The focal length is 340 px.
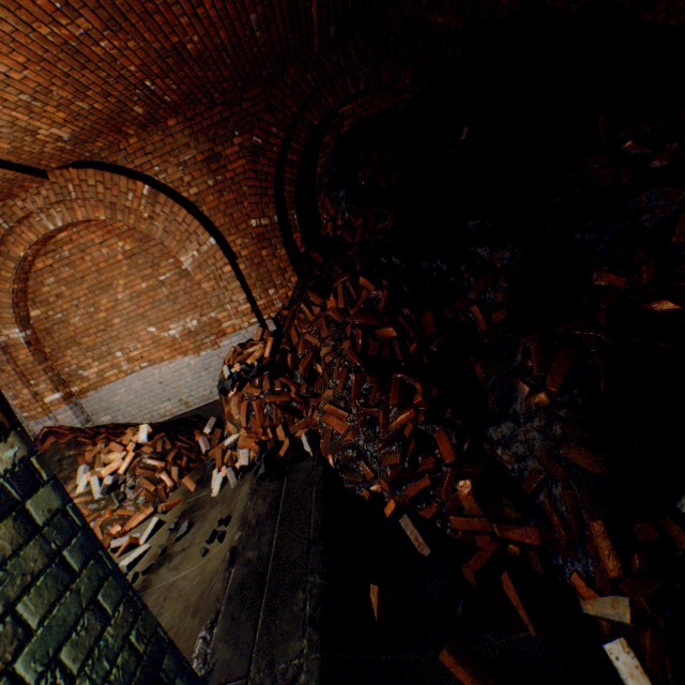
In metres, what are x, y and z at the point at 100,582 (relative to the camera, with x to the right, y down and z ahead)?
(-0.76, 0.75, 1.07)

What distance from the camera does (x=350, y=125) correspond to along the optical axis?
5.35 m

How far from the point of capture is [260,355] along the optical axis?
5125 millimetres

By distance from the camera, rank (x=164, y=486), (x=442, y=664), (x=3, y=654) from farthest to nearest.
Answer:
(x=164, y=486) > (x=442, y=664) > (x=3, y=654)

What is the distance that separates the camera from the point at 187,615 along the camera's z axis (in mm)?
2643

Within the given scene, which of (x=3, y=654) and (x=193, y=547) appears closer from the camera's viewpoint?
(x=3, y=654)

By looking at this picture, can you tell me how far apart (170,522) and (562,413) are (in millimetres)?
4631

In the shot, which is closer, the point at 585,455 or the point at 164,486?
the point at 585,455

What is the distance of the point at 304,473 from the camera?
11.2ft

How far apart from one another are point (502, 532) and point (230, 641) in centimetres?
187

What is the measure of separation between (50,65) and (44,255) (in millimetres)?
3525

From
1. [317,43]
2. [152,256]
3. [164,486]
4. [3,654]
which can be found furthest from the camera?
[152,256]

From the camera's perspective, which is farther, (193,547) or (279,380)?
(279,380)

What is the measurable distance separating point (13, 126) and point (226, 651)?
5.42 meters

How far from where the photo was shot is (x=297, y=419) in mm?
4395

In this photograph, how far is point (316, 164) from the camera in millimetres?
5480

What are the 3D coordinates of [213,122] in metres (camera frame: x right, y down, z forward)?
(-1.87, -3.19, 4.96)

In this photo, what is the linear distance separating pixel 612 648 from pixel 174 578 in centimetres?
337

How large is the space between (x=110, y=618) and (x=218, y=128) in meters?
5.68

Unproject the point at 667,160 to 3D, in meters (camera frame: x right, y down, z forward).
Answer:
(2.18, -1.22, 2.30)

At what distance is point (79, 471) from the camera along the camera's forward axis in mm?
5270

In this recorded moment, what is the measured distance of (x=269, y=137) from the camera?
4.93m

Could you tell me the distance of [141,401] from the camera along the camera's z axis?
6461mm
